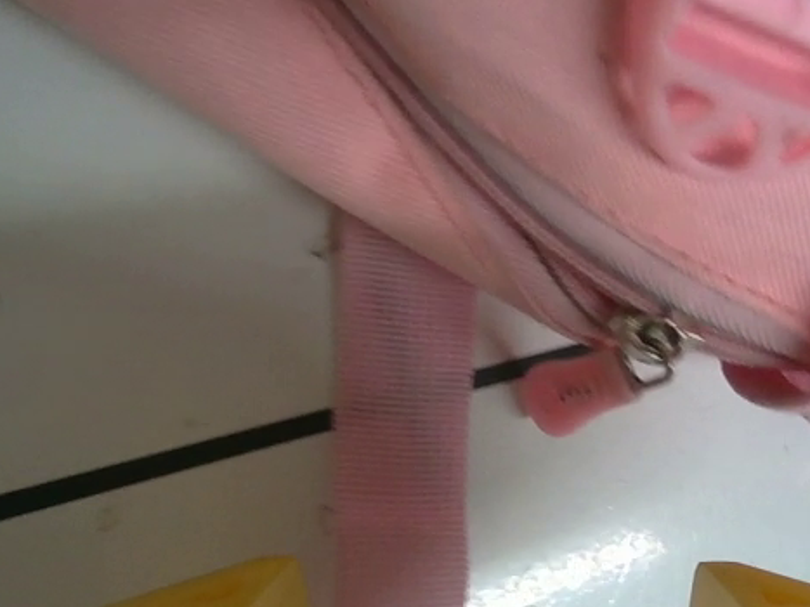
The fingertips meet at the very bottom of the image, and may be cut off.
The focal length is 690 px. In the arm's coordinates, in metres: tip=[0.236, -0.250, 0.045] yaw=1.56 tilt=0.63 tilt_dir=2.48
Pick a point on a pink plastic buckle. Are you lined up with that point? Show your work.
Pink plastic buckle: pixel (777, 37)
Spot straight below the gripper: (418, 535)
Error right in the image ≈ 0.009 m
Error up in the image ≈ 0.061 m
Image right, in the arm's axes = (cos(yaw), sin(yaw)) = (cos(1.56), sin(1.56)) = (0.011, 1.000)
Image up, in the arm's axes = (-sin(yaw), cos(yaw)) = (-1.000, 0.011)
Move = error right × image right + error up × image up = 0.009 × (0.011, 1.000) + 0.061 × (-1.000, 0.011) = (-0.061, 0.010) m
Target = tip + move = (0.236, -0.250) + (-0.061, 0.010) = (0.175, -0.240) m
Length of the move = √((-0.061)² + 0.010²) = 0.062 m
Lined up (within 0.02 m)? 0.062 ≥ 0.02, so no
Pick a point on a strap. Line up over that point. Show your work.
Strap: pixel (405, 313)
Spot straight below the gripper: (418, 535)
Error right in the image ≈ -0.003 m
Error up in the image ≈ 0.041 m
Image right, in the arm's axes = (cos(yaw), sin(yaw)) = (cos(1.56), sin(1.56)) = (0.011, 1.000)
Image up, in the arm's axes = (-sin(yaw), cos(yaw)) = (-1.000, 0.011)
Move = error right × image right + error up × image up = -0.003 × (0.011, 1.000) + 0.041 × (-1.000, 0.011) = (-0.041, -0.003) m
Target = tip + move = (0.236, -0.250) + (-0.041, -0.003) = (0.195, -0.253) m
Length of the move = √((-0.041)² + (-0.003)²) = 0.041 m
Lined up already (within 0.02 m)? 0.041 ≥ 0.02, so no
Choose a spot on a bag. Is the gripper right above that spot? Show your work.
Bag: pixel (746, 144)
Spot straight below the gripper: (418, 535)
Error right in the image ≈ 0.011 m
Error up in the image ≈ 0.053 m
Image right, in the arm's axes = (cos(yaw), sin(yaw)) = (cos(1.56), sin(1.56)) = (0.011, 1.000)
Image up, in the arm's axes = (-sin(yaw), cos(yaw)) = (-1.000, 0.011)
Move = error right × image right + error up × image up = 0.011 × (0.011, 1.000) + 0.053 × (-1.000, 0.011) = (-0.053, 0.012) m
Target = tip + move = (0.236, -0.250) + (-0.053, 0.012) = (0.183, -0.238) m
Length of the move = √((-0.053)² + 0.012²) = 0.054 m
Lined up (within 0.02 m)? 0.054 ≥ 0.02, so no
